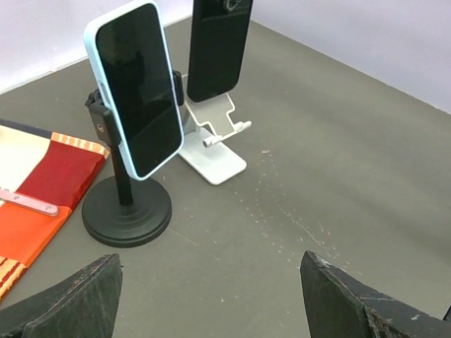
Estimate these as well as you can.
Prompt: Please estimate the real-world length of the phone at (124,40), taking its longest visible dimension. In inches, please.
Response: 5.8 inches

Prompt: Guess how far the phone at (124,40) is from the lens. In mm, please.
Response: 303 millimeters

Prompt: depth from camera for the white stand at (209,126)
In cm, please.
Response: 49.6 centimeters

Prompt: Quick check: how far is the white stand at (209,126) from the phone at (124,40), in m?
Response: 0.206 meters

